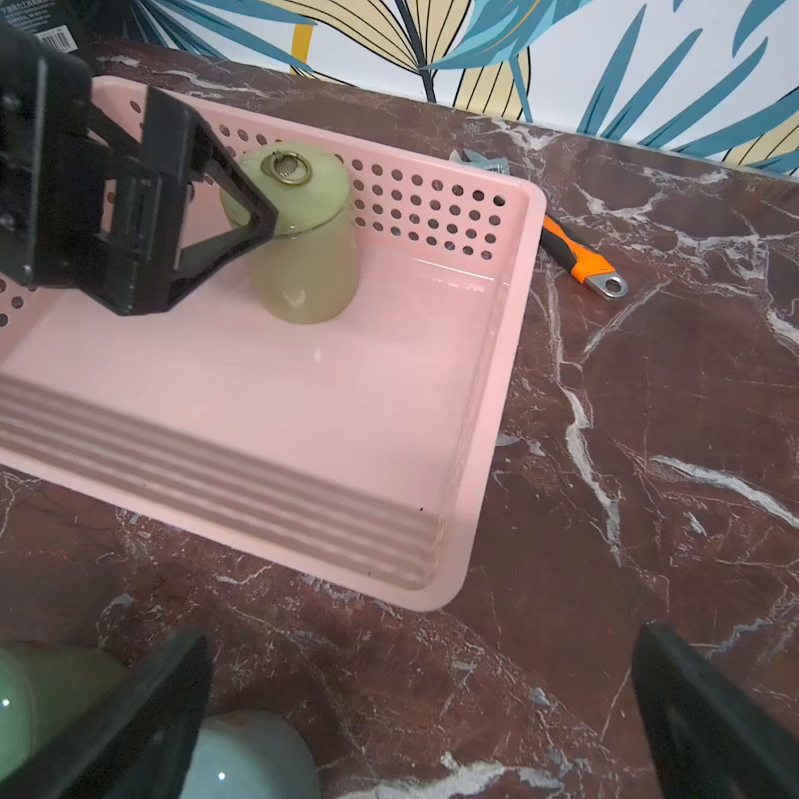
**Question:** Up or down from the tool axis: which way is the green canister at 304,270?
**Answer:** up

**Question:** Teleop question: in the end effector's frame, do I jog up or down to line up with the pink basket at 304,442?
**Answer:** down

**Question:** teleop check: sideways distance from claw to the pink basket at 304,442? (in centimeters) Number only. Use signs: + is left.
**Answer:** 7.7

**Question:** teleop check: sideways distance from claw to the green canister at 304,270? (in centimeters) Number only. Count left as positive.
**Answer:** 7.7

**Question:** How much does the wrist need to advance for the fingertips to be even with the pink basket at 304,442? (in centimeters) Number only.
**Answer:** 18.7

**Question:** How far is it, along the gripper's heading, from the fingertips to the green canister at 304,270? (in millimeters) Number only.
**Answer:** 230

